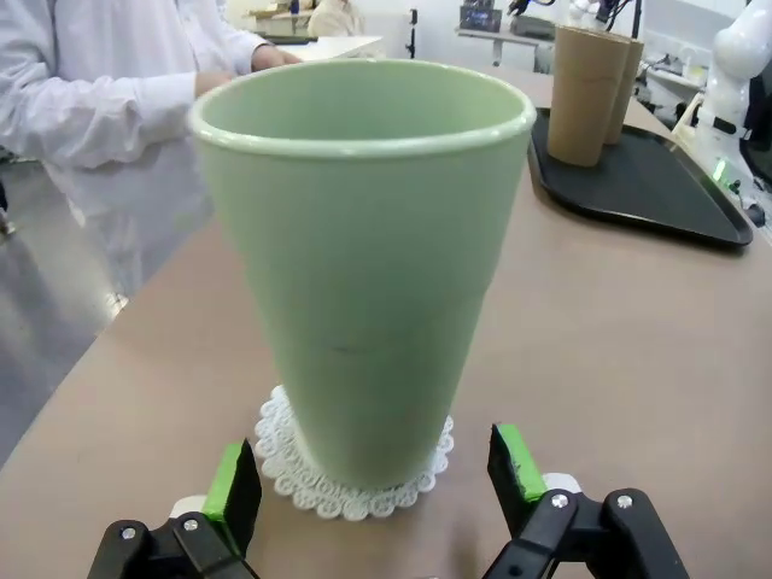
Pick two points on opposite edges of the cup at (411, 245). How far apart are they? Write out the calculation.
Physical span ≈ 6.7 cm
Opposite edges: (259, 304), (511, 207)
Span in the image = √((511 - 259)² + (304 - 207)²) = 270 px
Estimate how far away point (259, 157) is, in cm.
7.3
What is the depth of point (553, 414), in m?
0.215
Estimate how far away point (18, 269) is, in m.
1.770
